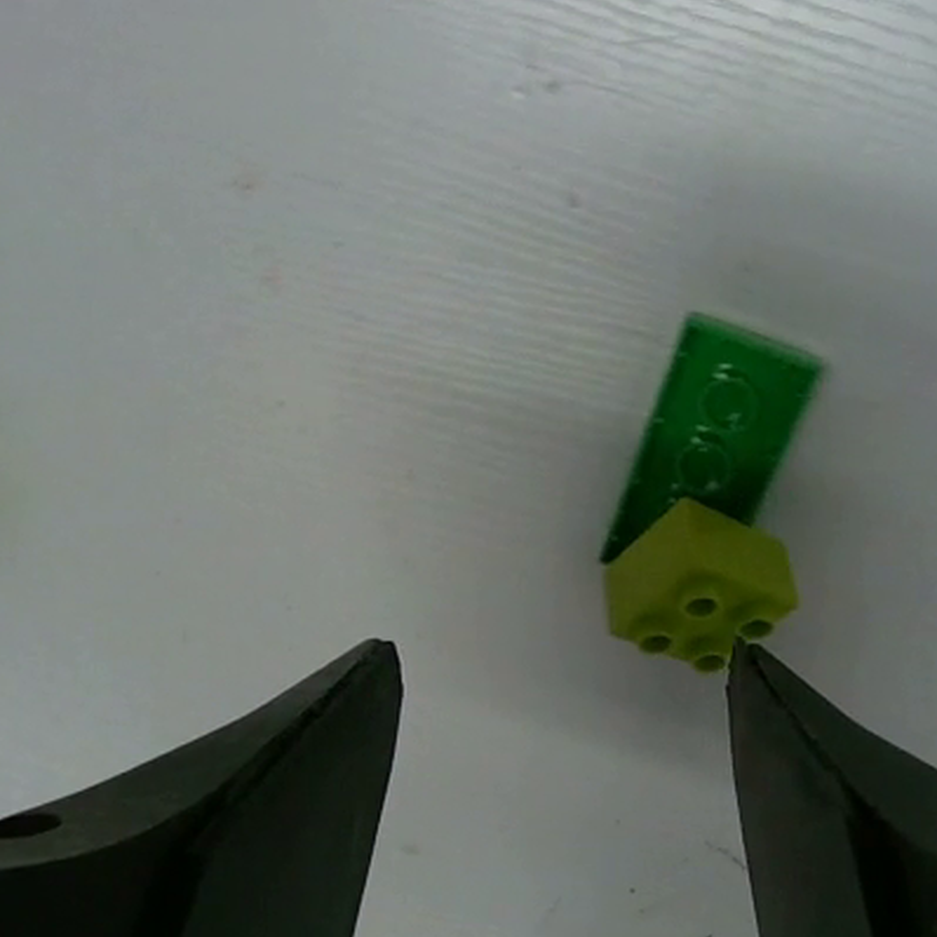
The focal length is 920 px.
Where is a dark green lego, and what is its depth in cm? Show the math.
Position in the image: (733, 395)
Endpoints: (644, 434), (771, 482)
Size in the image = √((771 - 644)² + (482 - 434)²) = 136 px
Real size ≈ 3.3 cm
Distance from the camera = focal length · real size / size in the image = 920 · 3.3 / 136 = 22.3 cm
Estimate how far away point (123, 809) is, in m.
0.08
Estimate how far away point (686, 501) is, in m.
0.21
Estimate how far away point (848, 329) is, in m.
0.21
